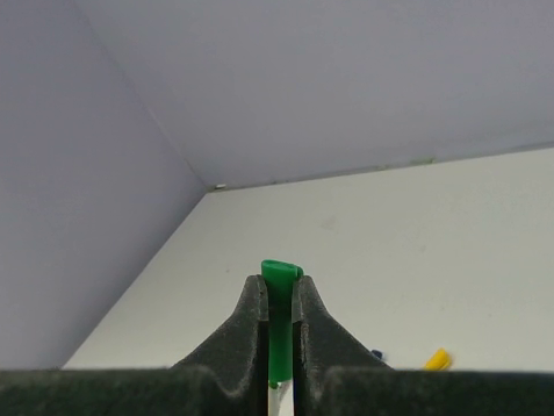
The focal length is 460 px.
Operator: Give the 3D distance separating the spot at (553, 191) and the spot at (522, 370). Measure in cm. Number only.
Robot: 23.3
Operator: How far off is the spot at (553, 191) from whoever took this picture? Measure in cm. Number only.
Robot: 50.4
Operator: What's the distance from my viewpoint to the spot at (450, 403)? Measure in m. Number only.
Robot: 0.032
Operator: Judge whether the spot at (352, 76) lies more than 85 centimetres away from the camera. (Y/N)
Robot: N
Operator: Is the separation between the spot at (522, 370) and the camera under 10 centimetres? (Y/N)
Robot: N
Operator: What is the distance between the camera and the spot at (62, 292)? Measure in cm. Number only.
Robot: 77.7
